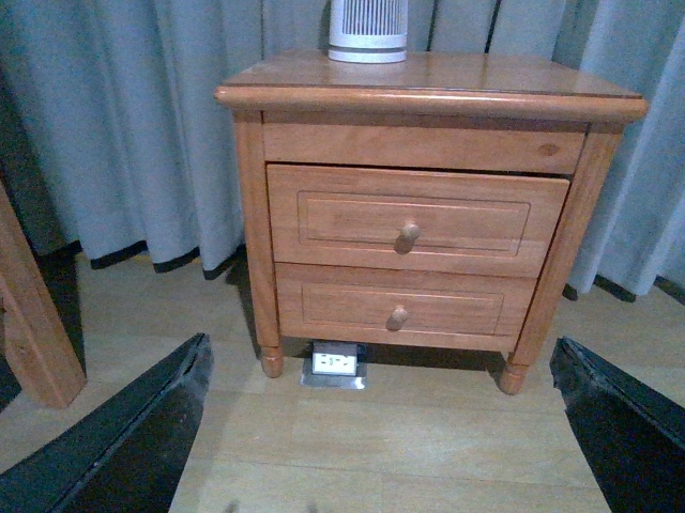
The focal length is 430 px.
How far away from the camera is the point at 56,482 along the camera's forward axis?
0.192 feet

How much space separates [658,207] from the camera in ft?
2.80

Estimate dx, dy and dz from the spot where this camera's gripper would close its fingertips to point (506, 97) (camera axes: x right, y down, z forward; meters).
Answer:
(0.171, -0.201, 0.361)

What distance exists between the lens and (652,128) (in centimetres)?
75.2

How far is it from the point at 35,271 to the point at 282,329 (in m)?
0.37

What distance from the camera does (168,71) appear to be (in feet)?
2.63

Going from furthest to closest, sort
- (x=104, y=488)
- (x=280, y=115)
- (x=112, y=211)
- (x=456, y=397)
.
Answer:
(x=112, y=211), (x=456, y=397), (x=280, y=115), (x=104, y=488)

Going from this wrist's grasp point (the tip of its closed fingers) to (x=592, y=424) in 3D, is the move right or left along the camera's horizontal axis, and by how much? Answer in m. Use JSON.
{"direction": "right", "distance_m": 0.043}

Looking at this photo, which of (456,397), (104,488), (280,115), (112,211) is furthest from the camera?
(112,211)

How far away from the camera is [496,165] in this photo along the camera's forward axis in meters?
0.51

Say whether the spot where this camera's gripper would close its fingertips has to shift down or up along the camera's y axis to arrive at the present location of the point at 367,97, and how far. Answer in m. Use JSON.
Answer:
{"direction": "up", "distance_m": 0.204}

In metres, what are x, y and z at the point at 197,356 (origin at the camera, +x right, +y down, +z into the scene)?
(-0.031, 0.020, 0.092)

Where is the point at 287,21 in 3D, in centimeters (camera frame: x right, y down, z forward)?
(-10.0, -44.1, 77.7)

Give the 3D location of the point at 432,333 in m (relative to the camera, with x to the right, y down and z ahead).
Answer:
(0.142, 0.111, 0.666)

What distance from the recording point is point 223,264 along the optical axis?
3.393 ft

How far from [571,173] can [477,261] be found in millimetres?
157

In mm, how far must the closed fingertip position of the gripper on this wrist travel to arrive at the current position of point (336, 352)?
686

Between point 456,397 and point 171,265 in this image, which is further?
point 171,265

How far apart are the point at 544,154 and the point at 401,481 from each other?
1.563 ft

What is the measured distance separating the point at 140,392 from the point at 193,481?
615 mm

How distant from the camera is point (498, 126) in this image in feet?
1.60

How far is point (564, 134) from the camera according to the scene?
48.7 cm

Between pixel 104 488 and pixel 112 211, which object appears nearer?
pixel 104 488

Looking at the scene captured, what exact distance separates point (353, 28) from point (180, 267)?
67.1 centimetres

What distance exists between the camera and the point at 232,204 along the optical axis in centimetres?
92.5

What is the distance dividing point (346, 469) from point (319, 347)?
0.22 metres
